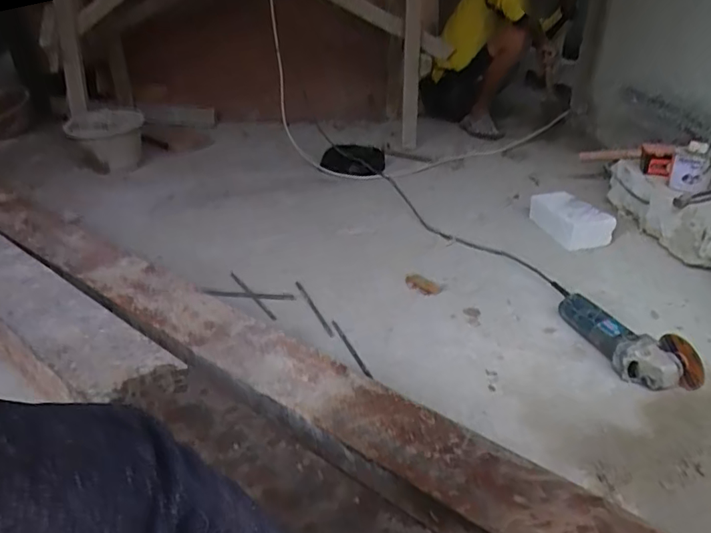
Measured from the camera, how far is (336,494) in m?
0.541

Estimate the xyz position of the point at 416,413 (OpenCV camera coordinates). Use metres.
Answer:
(0.081, 0.194, 0.692)

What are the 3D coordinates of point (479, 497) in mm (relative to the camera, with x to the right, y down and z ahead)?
(142, 263, 593)

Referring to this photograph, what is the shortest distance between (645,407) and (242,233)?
1.009 meters

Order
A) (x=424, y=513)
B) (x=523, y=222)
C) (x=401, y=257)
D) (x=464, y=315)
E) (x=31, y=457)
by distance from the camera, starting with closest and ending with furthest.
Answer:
(x=31, y=457), (x=424, y=513), (x=464, y=315), (x=401, y=257), (x=523, y=222)

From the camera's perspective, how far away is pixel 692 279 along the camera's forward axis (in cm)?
109.7

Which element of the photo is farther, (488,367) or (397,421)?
(488,367)

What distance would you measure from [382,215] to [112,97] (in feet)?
4.610

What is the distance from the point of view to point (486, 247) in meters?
1.257

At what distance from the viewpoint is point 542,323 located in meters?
1.002

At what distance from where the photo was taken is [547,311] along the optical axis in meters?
1.026

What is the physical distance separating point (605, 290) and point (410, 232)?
46.3 cm

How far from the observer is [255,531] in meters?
0.298

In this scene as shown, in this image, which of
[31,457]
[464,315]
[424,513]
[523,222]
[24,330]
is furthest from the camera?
[523,222]

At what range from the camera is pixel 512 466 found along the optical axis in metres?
0.623

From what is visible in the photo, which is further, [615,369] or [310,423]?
[615,369]

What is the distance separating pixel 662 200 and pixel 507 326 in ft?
1.738

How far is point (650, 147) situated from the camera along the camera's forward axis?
1295mm

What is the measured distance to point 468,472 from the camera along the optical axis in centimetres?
61.9

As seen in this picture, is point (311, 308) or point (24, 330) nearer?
point (24, 330)

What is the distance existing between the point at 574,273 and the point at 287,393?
733mm

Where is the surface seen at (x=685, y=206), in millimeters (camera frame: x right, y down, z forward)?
(742, -136, 1146)

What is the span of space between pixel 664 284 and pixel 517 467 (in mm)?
696
